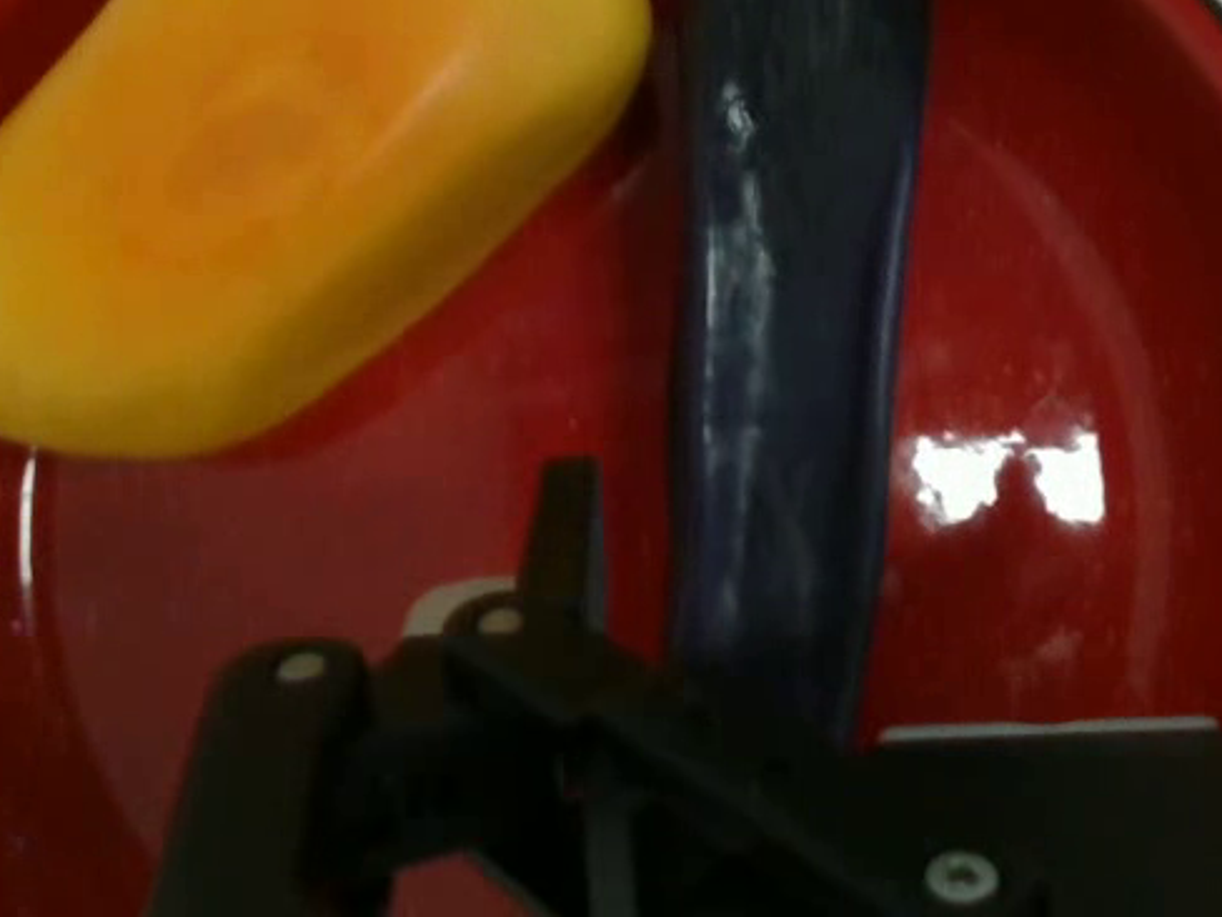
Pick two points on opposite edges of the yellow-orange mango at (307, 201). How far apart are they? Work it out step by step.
Actual span ≈ 6.1 cm
Opposite edges: (109, 2), (422, 316)
Span in the image = √((422 - 109)² + (316 - 2)²) = 443 px
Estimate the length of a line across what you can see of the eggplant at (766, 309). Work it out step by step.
Actual span ≈ 3.2 cm
Opposite edges: (682, 308), (897, 312)
Span in the image = √((897 - 682)² + (312 - 308)²) = 215 px
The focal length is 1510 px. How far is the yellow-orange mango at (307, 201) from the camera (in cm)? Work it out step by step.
Depth = focal length × actual span / span in the image = 1510 × 6.1 / 443 = 20.8 cm
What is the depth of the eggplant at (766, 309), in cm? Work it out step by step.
Depth = focal length × actual span / span in the image = 1510 × 3.2 / 215 = 22.5 cm
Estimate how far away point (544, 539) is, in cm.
15.5
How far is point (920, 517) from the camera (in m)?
0.24
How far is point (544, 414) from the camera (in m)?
0.24
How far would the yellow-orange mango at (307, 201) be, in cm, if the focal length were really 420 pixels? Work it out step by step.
Depth = focal length × actual span / span in the image = 420 × 6.1 / 443 = 5.8 cm
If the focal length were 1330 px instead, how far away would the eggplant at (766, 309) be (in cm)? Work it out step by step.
Depth = focal length × actual span / span in the image = 1330 × 3.2 / 215 = 19.8 cm
